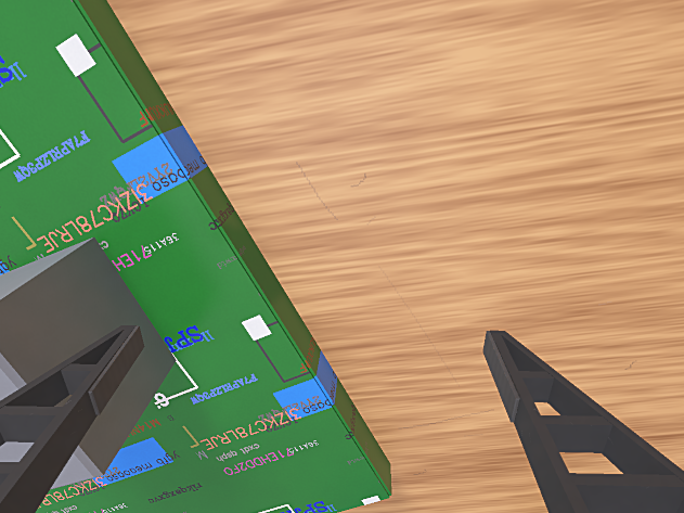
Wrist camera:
Between the spot at pixel x=268, y=169 and the cube at x=62, y=325, which is further from where the shot was taken? the spot at pixel x=268, y=169
Depth to the spot at pixel x=470, y=156, please. Roughly is fine. about 15 cm
Find the depth of the spot at pixel x=644, y=62. Roughly is fine. about 13 cm
